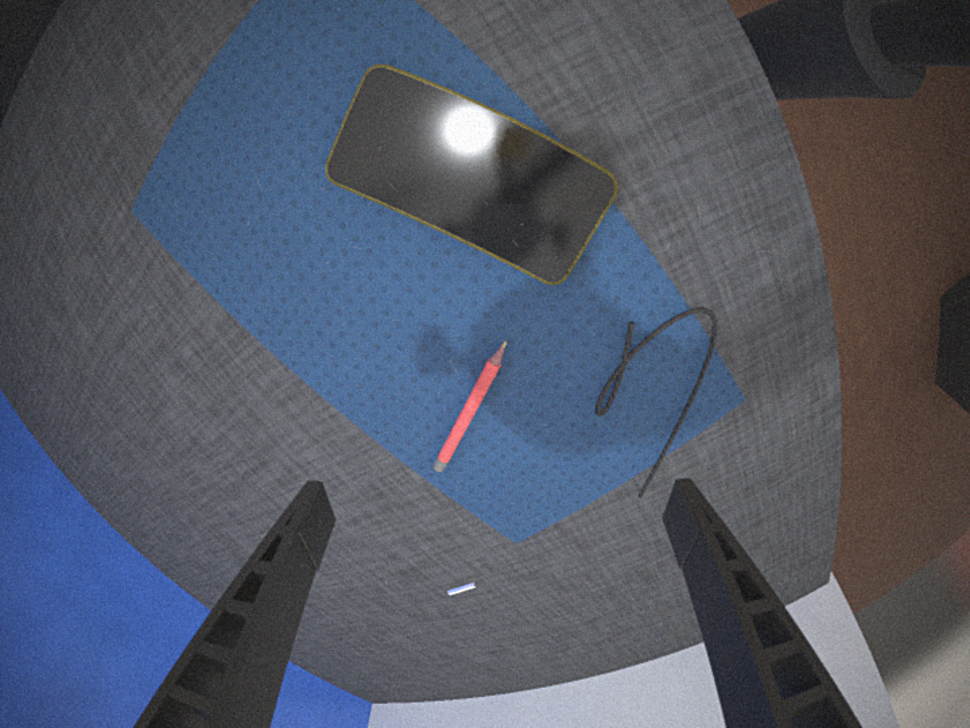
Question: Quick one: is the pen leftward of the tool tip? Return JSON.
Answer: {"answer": true}

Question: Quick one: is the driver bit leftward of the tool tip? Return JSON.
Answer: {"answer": true}

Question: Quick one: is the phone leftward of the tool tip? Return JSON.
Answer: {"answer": true}

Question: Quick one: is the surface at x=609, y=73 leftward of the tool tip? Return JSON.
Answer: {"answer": false}

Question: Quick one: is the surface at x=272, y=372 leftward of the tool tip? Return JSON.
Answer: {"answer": true}

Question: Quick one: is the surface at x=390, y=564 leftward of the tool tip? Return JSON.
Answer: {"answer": true}

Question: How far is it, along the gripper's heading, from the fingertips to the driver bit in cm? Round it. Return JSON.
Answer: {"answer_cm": 15}

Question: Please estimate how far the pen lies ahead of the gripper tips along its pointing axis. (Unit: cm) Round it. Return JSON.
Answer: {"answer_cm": 15}

